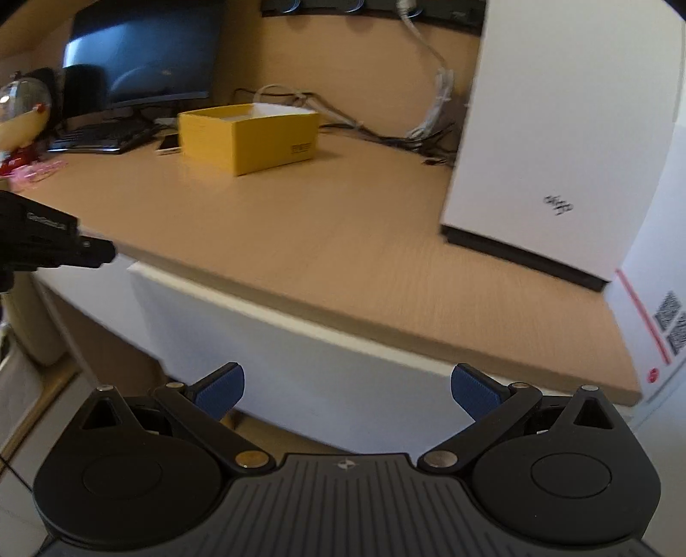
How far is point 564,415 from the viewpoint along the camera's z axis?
64 millimetres

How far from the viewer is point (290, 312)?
8.83 inches

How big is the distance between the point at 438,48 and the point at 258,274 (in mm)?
625

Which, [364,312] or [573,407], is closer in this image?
[573,407]

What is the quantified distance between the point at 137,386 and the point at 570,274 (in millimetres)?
1154

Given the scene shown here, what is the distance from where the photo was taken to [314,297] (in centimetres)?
22.0

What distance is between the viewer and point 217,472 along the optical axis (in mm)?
49

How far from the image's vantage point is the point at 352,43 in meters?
0.55

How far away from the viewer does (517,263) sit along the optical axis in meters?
0.29

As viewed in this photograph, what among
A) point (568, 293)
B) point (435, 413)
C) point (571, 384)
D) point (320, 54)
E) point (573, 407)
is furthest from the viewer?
point (320, 54)

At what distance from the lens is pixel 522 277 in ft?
0.91

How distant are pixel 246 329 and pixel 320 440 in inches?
6.24

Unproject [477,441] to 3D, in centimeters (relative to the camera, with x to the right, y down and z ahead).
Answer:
(3.0, 3.4, 6.1)

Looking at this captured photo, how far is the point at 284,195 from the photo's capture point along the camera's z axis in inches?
14.05

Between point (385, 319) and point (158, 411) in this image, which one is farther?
point (385, 319)

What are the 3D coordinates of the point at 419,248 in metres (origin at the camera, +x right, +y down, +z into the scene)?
(0.070, -0.038, 0.292)

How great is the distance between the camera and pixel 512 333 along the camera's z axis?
0.21 metres

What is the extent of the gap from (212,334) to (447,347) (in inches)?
7.81

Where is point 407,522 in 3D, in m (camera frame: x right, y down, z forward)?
(0.010, 0.037, 0.039)

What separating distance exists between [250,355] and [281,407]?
75 millimetres

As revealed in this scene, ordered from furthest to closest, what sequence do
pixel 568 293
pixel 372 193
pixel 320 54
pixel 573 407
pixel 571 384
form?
pixel 320 54 > pixel 372 193 > pixel 568 293 > pixel 571 384 > pixel 573 407

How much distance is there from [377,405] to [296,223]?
0.612 ft
